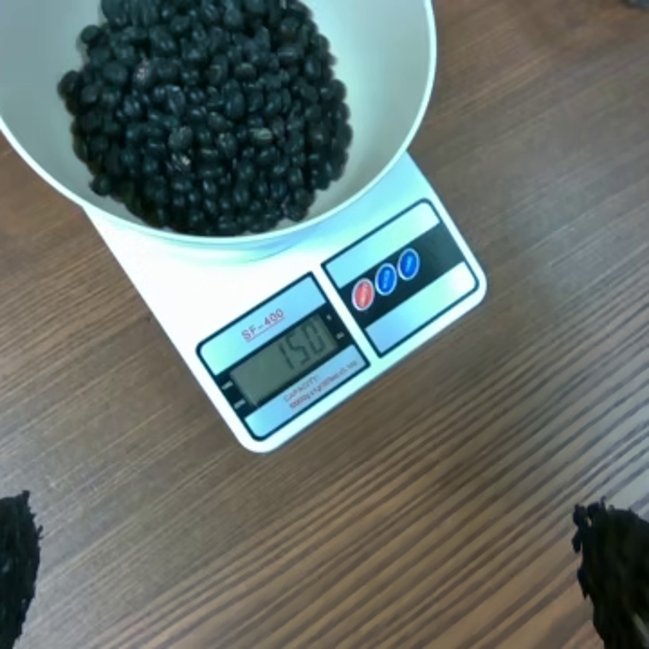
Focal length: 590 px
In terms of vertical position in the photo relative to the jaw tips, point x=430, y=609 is further down.
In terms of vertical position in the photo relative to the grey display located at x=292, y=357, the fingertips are further down.
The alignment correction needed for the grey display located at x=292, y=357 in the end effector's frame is 0.014 meters to the left and 0.066 meters down.
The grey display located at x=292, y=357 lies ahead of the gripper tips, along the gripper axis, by 0.177 meters.
